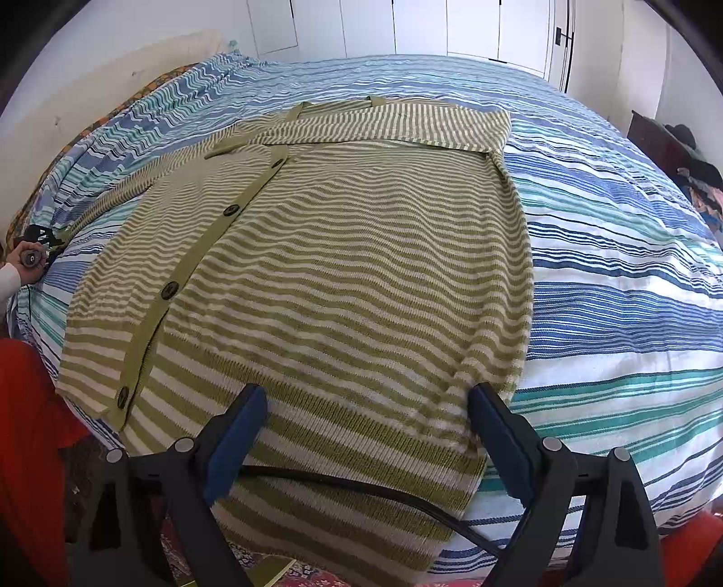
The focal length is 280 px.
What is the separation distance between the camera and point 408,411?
0.335 ft

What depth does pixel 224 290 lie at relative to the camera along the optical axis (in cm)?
14.5

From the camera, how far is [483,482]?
0.083 meters

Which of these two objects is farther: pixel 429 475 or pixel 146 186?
pixel 146 186

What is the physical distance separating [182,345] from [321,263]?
0.302ft

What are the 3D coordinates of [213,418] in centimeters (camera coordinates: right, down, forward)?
(-5.0, 3.6, 7.8)

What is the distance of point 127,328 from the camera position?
14.3 centimetres

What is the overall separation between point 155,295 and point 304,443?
0.149m

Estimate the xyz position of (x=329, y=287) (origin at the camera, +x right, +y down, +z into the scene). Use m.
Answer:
(-0.018, -0.012, 0.141)

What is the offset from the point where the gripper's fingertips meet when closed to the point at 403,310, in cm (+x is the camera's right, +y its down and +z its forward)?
(1.7, -3.7, 0.2)

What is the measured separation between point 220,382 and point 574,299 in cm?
19.5

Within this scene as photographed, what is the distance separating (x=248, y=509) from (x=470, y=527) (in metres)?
0.085

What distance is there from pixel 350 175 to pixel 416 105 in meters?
0.229

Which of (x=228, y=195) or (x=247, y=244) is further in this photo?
(x=228, y=195)

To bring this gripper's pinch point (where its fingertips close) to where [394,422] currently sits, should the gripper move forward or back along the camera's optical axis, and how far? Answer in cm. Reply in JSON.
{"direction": "back", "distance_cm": 2.9}

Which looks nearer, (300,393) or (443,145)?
(300,393)

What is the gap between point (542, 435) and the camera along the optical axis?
8.8cm

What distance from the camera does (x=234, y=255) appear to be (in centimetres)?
16.0

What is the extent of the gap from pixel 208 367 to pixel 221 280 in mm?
55

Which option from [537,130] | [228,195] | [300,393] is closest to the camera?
[300,393]

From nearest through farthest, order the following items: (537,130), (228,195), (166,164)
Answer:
(228,195), (537,130), (166,164)

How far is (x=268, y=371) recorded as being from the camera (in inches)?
4.64

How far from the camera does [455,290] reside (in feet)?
0.447

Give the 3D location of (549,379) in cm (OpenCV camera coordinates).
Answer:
(8.4, 3.2, 10.4)

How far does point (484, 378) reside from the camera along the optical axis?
104mm

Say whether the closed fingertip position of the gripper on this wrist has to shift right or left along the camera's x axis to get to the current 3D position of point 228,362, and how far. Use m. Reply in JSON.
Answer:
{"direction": "left", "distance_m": 0.067}

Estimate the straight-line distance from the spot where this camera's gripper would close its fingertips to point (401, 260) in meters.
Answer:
0.069
